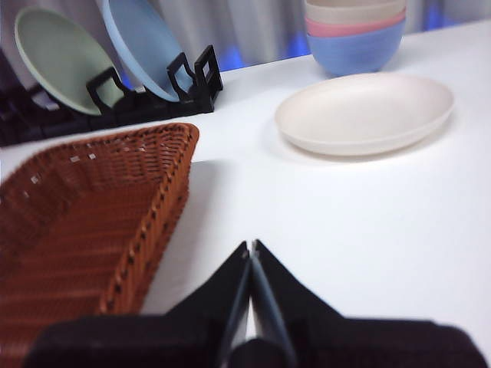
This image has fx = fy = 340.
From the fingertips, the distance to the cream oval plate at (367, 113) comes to 369 mm.
